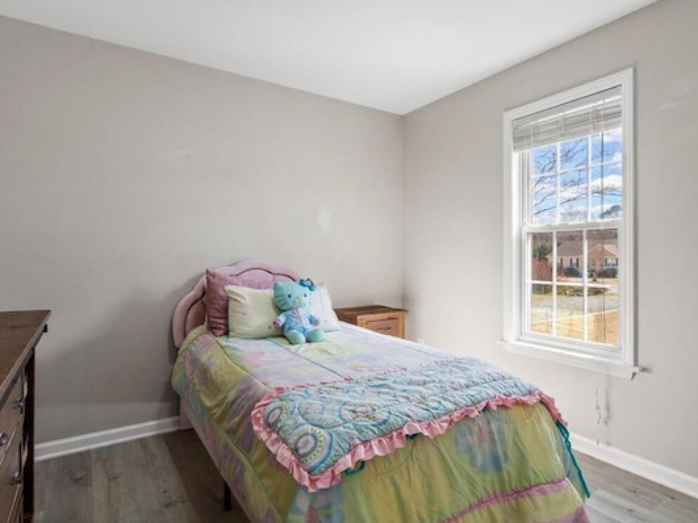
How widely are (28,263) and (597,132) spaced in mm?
3487

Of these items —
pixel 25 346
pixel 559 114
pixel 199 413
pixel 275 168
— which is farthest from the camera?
pixel 275 168

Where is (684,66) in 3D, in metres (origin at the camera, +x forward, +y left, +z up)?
(2.18, -1.73, 1.01)

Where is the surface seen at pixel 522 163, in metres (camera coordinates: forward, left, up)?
(3.09, -1.26, 0.72)

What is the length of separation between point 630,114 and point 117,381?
3.50 m

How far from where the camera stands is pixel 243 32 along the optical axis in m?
2.59

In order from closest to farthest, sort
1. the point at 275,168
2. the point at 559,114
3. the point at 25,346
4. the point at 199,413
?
the point at 25,346
the point at 199,413
the point at 559,114
the point at 275,168

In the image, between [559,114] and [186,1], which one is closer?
[186,1]

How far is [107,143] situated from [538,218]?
2939 millimetres

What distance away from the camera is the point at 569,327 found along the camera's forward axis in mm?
2812

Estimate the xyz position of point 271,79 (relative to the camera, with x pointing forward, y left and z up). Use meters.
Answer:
(3.27, 0.60, 1.41)

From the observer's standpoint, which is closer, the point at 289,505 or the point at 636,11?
the point at 289,505

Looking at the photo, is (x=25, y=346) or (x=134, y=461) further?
(x=134, y=461)

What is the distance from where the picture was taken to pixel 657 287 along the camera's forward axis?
2.31 metres

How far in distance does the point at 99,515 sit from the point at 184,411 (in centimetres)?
86

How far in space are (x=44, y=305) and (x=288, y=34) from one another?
7.25 feet

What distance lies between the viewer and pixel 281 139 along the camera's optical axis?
3.39 m

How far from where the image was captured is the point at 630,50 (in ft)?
7.84

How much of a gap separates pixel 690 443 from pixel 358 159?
298 cm

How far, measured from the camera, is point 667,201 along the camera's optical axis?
89.0 inches

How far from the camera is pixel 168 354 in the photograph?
9.62 feet

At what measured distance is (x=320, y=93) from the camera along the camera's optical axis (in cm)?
358

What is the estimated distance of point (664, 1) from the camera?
2.24m
